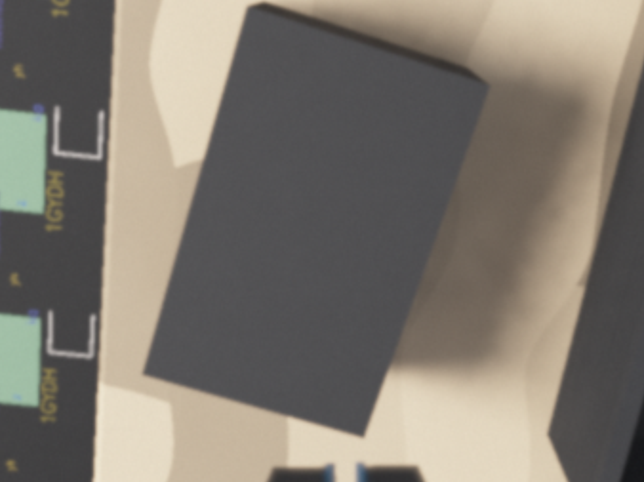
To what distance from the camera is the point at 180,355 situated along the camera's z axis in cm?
23.1

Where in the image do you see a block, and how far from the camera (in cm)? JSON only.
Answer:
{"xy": [313, 218], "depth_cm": 22.0}

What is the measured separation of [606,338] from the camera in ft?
0.796

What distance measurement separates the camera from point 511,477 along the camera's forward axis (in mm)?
287

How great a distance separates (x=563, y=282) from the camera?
0.268 meters

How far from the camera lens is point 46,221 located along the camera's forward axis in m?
1.142

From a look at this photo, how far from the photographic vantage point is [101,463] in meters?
0.290

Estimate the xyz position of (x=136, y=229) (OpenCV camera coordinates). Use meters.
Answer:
(-0.054, -0.003, 0.268)

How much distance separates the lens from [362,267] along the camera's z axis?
22.3cm

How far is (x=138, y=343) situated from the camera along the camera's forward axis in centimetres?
27.8
